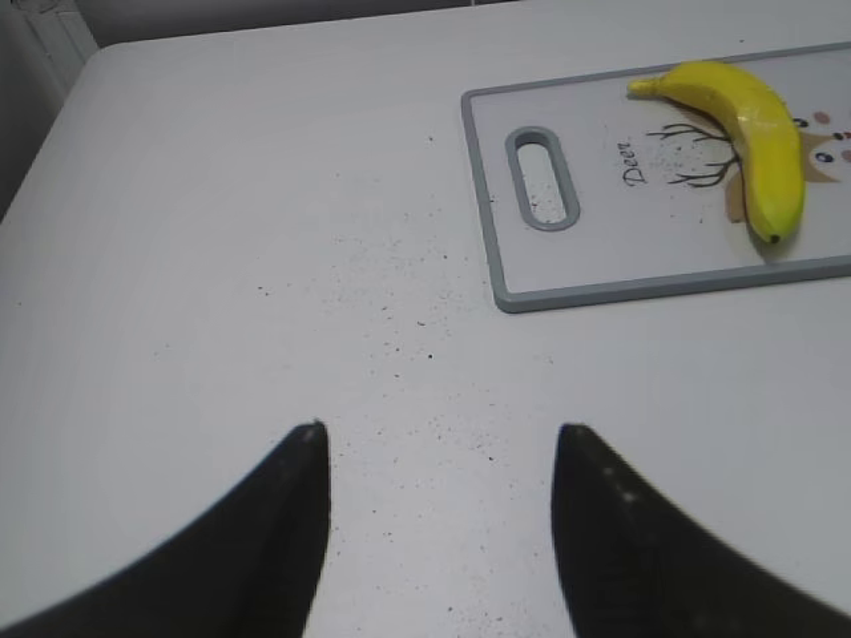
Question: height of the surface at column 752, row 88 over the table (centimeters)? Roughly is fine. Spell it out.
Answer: Four centimetres

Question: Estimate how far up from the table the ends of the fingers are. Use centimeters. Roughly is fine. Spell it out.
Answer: Twenty-one centimetres

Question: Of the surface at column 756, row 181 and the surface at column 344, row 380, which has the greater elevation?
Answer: The surface at column 756, row 181

